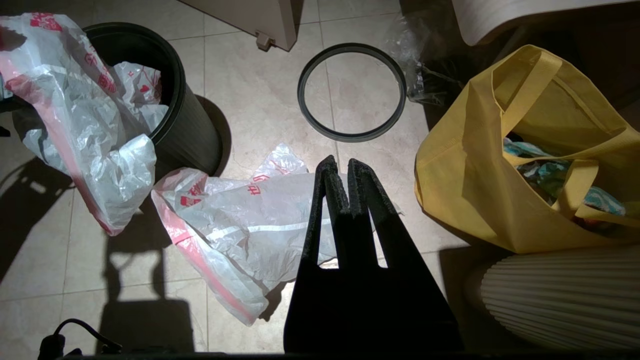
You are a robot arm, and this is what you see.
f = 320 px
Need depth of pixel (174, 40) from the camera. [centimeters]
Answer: 81.6
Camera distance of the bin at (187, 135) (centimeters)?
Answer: 53.9
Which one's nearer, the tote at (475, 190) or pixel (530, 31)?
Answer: pixel (530, 31)
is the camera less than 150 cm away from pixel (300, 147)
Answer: yes
